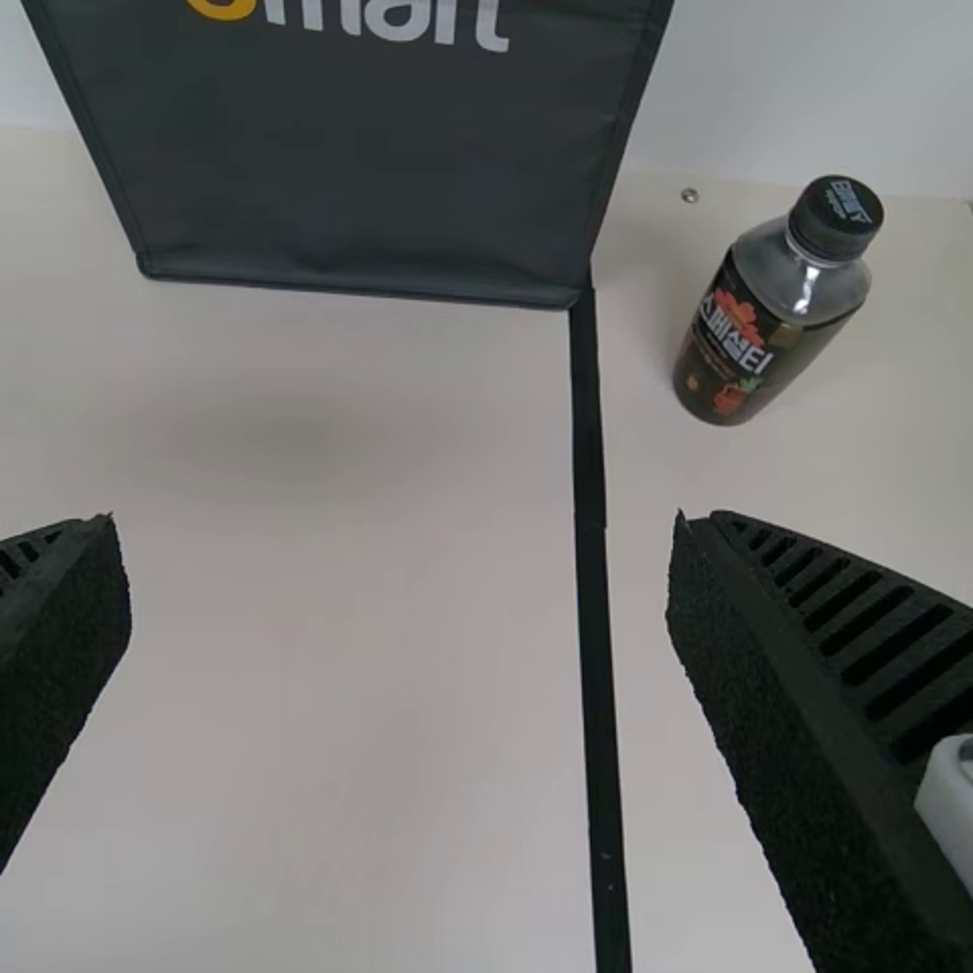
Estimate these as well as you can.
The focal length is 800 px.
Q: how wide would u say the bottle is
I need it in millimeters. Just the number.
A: 70
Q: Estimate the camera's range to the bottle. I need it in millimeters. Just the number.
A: 393
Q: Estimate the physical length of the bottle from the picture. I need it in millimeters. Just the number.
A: 162
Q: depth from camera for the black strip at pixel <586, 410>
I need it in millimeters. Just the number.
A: 505
